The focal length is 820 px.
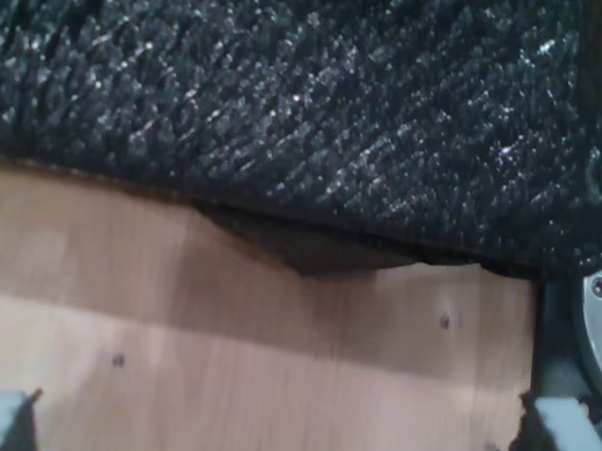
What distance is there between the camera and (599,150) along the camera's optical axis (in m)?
0.270

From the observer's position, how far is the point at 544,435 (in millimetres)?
117

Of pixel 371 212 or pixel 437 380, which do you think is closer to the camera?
pixel 371 212

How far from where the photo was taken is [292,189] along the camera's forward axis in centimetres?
23.8

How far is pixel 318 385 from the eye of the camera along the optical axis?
32.6cm

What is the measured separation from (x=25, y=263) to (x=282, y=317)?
99 mm

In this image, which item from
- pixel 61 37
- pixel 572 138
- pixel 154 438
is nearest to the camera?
pixel 61 37

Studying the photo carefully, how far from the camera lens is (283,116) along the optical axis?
0.780ft

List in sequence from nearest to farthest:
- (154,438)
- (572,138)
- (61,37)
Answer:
(61,37) → (572,138) → (154,438)

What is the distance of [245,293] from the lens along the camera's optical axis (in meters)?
0.325

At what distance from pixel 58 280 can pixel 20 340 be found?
2.5cm

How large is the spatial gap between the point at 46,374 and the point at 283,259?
3.77 inches

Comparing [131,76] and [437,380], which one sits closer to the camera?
[131,76]

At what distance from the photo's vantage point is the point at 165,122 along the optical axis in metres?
0.230

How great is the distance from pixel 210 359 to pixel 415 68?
0.453 feet

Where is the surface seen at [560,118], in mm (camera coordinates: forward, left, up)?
(265, -83, 35)

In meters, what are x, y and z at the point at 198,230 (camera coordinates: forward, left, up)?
(0.325, 0.041, -0.002)

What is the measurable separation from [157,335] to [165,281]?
0.021m

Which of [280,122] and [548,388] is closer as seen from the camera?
[280,122]

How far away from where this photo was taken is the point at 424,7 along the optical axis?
25.6cm

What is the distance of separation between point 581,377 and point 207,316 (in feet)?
0.521

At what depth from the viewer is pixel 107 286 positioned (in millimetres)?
313

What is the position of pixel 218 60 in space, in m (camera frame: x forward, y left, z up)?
(0.235, 0.024, 0.048)
